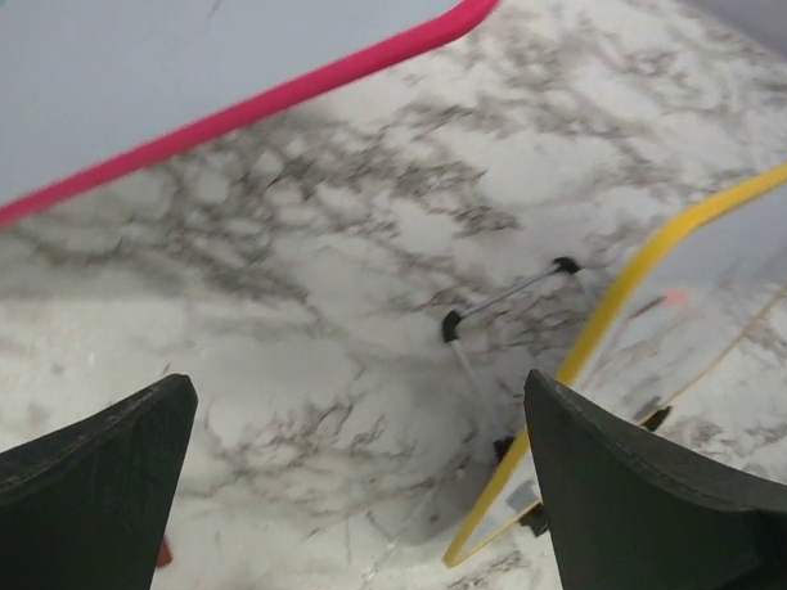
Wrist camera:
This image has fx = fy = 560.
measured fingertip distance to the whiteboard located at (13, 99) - 170 millimetres
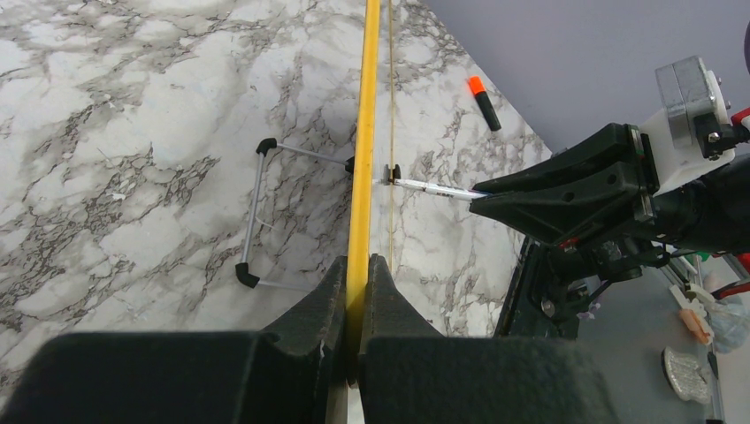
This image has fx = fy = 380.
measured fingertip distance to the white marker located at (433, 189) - 202 millimetres
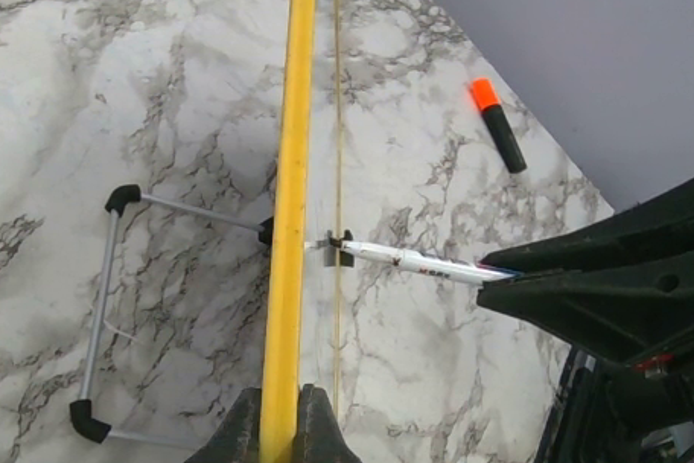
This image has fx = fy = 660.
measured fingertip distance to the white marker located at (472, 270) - 186 millimetres
